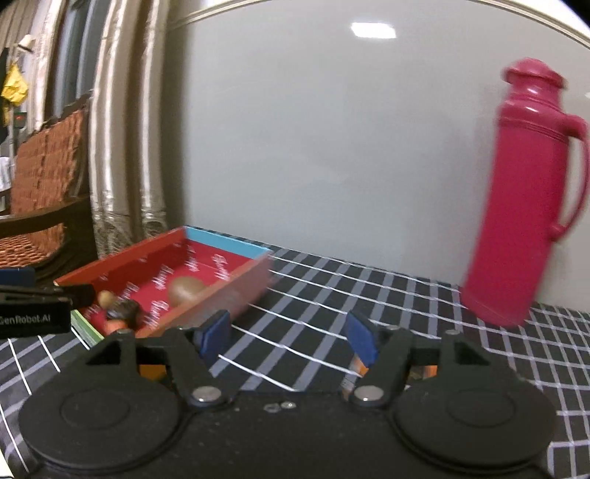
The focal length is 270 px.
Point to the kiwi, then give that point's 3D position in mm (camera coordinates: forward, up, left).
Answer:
[186,289], at (280, -43, 110)

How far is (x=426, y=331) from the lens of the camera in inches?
11.76

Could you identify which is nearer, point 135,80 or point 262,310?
point 262,310

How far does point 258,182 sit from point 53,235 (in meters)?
0.75

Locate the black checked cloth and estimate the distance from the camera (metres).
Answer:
(331,313), 0.335 metres

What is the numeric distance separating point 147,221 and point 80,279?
0.38 m

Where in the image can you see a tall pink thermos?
(523,199)

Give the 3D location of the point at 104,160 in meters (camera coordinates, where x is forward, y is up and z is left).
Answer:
(0.522, 0.212, 0.437)

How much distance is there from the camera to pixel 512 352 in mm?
244

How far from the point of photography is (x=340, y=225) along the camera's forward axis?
50.0 centimetres

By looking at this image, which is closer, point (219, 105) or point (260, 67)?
point (260, 67)

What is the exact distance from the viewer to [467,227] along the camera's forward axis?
0.39 metres

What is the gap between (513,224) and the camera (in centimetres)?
26.5

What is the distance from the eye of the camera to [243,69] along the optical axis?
481 millimetres

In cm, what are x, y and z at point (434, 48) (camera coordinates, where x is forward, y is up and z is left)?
(31.6, 33.7, -24.5)

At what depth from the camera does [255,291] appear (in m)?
0.34

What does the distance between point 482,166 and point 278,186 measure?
383 millimetres

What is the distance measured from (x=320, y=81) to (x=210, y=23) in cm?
34.5

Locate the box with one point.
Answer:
[236, 291]

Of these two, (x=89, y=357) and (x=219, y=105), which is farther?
(x=219, y=105)

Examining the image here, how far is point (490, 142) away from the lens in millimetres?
330
